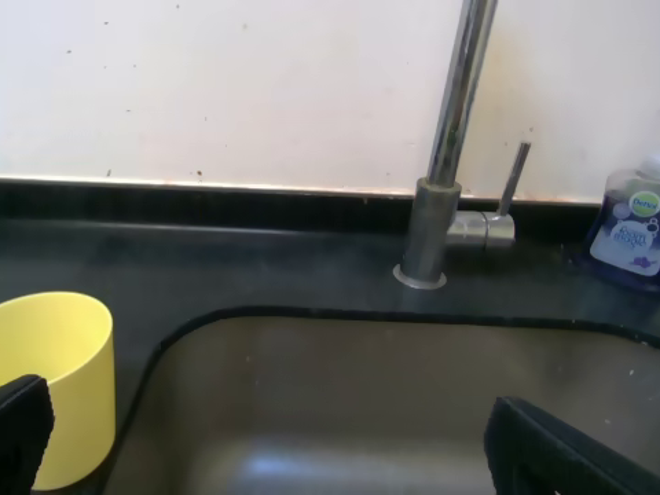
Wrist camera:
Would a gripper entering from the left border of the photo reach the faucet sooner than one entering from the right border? No.
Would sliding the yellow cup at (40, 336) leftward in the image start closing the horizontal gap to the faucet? No.
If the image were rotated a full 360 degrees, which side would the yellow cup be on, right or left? Left.
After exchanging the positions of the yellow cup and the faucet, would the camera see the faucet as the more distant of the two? No.
